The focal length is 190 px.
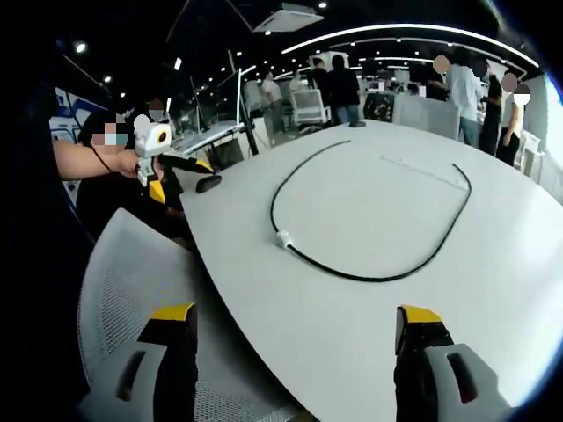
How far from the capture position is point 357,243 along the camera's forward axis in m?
0.303

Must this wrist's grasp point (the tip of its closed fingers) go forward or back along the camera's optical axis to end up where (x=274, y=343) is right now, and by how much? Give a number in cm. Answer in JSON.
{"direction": "forward", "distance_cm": 7.2}

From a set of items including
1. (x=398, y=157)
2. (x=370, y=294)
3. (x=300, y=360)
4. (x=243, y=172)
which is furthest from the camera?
(x=243, y=172)

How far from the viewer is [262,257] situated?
0.332 meters

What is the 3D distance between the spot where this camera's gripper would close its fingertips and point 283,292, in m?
0.145

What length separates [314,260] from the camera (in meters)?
0.299

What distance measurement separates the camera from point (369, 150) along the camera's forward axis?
2.173 ft

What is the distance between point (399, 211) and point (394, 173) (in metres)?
0.191

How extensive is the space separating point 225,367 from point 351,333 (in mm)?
172

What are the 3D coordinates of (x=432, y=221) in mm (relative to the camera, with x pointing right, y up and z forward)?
(281, -7, 288)

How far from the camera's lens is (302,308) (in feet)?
0.765

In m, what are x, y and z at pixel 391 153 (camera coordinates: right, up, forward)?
(0.387, 0.247, 0.604)

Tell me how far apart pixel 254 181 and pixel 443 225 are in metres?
0.583

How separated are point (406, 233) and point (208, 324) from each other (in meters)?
0.376

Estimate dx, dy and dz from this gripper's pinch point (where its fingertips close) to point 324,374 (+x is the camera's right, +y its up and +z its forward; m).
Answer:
(0.035, -0.113, 0.025)

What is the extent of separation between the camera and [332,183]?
500 mm

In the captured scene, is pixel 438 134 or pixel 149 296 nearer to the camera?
pixel 149 296

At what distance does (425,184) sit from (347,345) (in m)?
0.438

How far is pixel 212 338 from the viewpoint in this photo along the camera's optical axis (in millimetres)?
221

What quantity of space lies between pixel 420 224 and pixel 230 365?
0.394 metres

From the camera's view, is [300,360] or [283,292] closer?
[300,360]

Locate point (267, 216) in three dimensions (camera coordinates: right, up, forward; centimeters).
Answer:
(-5.1, 0.4, 43.8)

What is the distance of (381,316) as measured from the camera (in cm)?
19.1

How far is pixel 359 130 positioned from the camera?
1005 mm

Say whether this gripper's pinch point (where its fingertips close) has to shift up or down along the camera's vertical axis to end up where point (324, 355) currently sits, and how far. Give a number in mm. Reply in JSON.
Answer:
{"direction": "down", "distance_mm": 98}

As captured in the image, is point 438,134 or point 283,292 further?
point 438,134

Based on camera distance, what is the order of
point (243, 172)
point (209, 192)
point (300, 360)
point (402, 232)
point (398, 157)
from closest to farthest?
point (300, 360), point (402, 232), point (398, 157), point (209, 192), point (243, 172)
